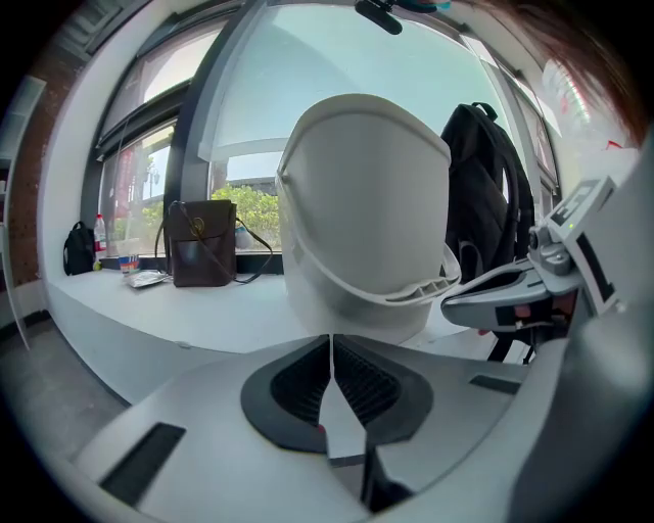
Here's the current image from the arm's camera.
Point [230, 331] sits 159mm from the camera.
Measured from the camera, point [250, 218] is 445mm away.
From the viewpoint of this photo, point [245, 202] is 434mm away.
When point [263, 200] and point [225, 245] are compared by distance to the camera, the closer is point [225, 245].
Of the two, point [466, 307] and point [249, 236], the farther is point [249, 236].
A string stretched from point [249, 236] to point [225, 245] would measure 68mm.
